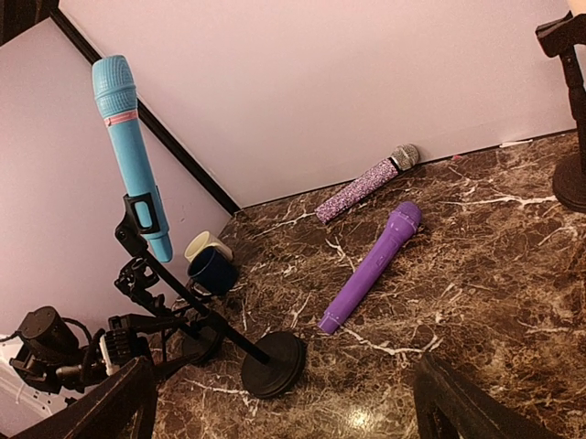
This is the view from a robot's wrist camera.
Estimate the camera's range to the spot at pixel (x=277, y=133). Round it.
73 cm
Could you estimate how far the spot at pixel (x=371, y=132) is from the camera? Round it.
61 cm
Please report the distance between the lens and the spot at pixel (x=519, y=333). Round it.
25 cm
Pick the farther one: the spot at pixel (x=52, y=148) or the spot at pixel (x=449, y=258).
the spot at pixel (x=52, y=148)
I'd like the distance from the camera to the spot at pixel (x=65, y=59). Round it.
71 cm
